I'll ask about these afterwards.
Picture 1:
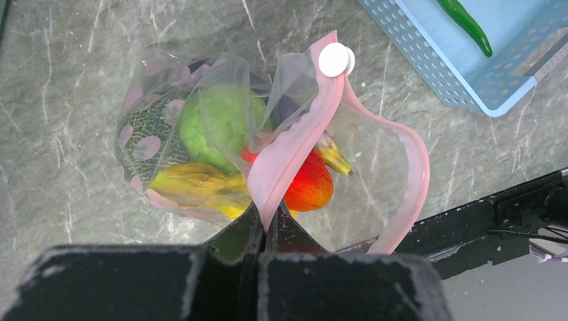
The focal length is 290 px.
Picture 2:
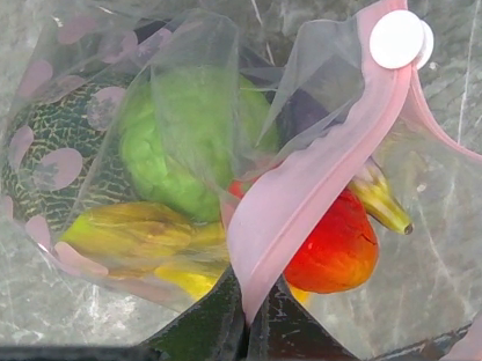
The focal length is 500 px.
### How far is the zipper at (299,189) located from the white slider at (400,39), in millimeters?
The distance of the zipper at (299,189) from the white slider at (400,39) is about 50 mm.

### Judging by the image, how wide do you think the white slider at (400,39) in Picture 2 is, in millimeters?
The real-world width of the white slider at (400,39) in Picture 2 is close to 17 mm.

